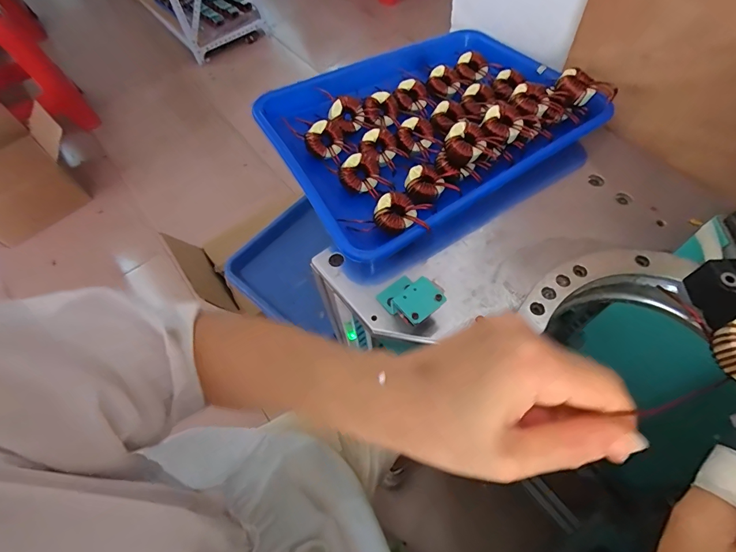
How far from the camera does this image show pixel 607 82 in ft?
1.347

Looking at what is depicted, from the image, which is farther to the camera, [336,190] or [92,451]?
[336,190]

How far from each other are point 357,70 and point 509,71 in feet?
0.590

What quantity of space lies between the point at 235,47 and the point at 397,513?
2.409 meters

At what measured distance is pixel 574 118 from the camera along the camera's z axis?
0.425m

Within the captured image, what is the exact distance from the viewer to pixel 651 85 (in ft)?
1.274

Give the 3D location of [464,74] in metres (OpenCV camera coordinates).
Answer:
(0.119, -0.250, 0.483)

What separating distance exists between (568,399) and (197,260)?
3.792ft

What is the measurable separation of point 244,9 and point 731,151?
8.197ft

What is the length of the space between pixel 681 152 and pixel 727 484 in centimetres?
35.5

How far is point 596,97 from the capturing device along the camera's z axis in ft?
1.357

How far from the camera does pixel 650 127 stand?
41.3 cm

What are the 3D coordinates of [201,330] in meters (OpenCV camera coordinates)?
(-0.125, 0.041, 0.294)

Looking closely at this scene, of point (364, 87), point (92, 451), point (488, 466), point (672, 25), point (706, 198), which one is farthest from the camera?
point (364, 87)

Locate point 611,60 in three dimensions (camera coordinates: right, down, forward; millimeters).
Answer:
(249, -221, 399)

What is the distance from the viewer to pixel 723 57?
12.95 inches

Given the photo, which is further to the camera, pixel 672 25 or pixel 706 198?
pixel 706 198

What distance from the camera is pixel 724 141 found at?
36.1 cm

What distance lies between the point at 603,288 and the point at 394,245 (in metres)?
0.180

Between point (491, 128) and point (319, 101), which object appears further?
point (319, 101)

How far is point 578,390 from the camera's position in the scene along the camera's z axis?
16.6cm

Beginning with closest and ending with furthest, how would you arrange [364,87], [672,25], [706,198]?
[672,25]
[706,198]
[364,87]

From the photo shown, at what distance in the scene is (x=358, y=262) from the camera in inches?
13.84
